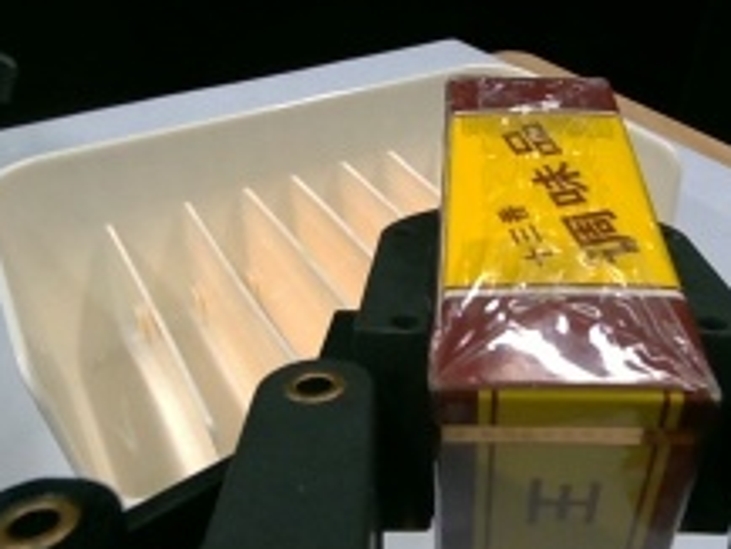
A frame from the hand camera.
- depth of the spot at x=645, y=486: 75 mm.
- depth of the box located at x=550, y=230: 87 mm.
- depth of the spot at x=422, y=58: 601 mm.
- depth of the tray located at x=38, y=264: 287 mm.
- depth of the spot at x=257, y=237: 313 mm.
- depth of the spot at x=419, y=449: 82 mm.
